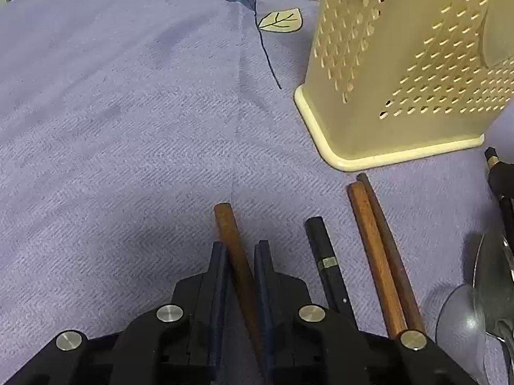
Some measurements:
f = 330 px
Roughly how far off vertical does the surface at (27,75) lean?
~90 deg
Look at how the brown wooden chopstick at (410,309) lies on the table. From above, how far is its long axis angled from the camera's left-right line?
~78 deg
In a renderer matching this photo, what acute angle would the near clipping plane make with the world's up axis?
~59 deg
